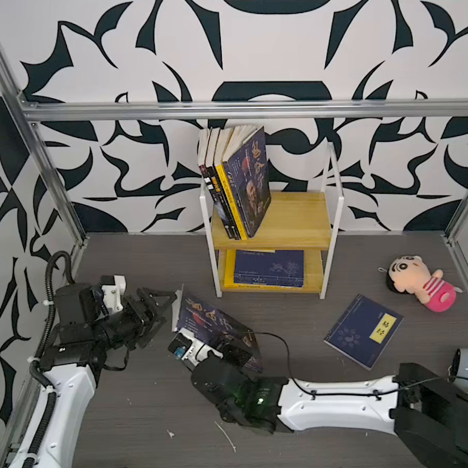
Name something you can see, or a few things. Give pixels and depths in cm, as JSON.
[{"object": "black deer antler book", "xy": [231, 224], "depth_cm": 89.9}, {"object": "yellow cartoon book on shelf", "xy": [230, 281], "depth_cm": 105.7}]
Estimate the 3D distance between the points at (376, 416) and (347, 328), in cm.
54.6
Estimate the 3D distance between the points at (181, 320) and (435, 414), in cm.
45.4
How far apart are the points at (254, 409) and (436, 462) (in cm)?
25.8
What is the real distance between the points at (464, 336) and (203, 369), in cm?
74.6
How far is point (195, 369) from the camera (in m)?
0.62
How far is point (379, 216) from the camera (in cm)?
125.4
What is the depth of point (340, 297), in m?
1.08
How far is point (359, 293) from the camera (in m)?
1.09
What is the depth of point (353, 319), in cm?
104.5
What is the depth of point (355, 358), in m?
0.96
